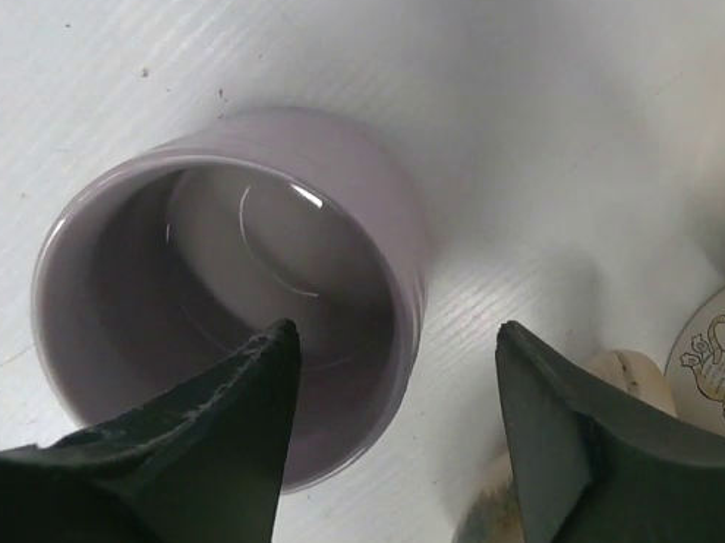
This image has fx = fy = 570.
Find the depth of the spot at pixel 50,37. Round it. -> About 20 centimeters.
Is the spot at pixel 308,157 or is the spot at pixel 385,486 the farther one from the camera? -> The spot at pixel 385,486.
Work out how far the spot at pixel 492,275 is from the camera's viewpoint. Round it. -> About 21 centimeters.
What's the camera depth reading for the spot at pixel 716,403? Round it. -> About 18 centimeters.
I need the actual distance from the spot at pixel 308,157 to the spot at pixel 492,275, not the on-screen one. Round it. -> About 10 centimeters.
